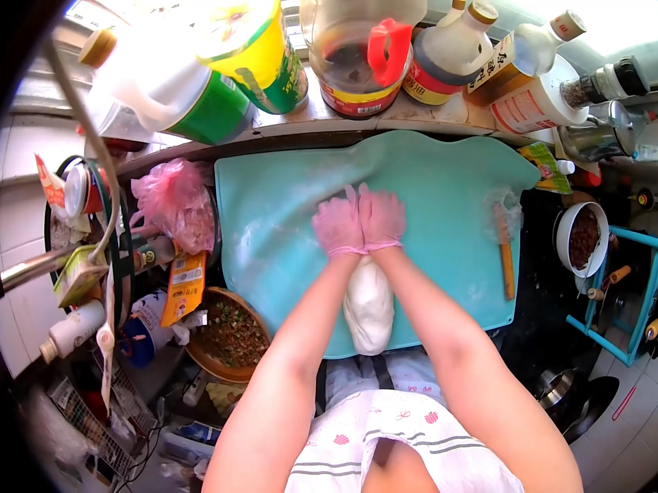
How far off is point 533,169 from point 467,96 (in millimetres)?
192

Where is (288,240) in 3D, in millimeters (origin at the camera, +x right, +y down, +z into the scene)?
(-82, -12, 514)

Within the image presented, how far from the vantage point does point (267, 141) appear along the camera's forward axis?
0.439 metres

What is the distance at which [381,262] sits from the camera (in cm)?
43.6

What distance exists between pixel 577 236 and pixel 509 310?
0.268m

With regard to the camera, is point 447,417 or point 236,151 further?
point 236,151

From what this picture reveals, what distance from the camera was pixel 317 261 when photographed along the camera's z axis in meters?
0.522

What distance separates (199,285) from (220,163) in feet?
0.819

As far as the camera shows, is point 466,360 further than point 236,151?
No

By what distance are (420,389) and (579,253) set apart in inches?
19.11

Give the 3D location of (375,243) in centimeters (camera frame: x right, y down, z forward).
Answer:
(8.2, -0.5, 43.9)

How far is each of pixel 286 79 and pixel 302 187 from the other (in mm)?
243

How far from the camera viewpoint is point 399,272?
39.0cm

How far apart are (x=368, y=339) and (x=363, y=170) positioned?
33.5cm

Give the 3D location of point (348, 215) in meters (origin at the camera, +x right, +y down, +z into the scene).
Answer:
(0.034, -0.055, 0.446)

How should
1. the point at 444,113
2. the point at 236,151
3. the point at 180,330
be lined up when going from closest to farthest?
1. the point at 444,113
2. the point at 180,330
3. the point at 236,151

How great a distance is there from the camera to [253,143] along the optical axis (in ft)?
1.437

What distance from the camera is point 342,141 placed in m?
0.436

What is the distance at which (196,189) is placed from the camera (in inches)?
17.25

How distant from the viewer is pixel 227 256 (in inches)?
20.80

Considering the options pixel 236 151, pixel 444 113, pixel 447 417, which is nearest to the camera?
pixel 447 417

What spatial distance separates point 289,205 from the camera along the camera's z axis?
1.517 feet
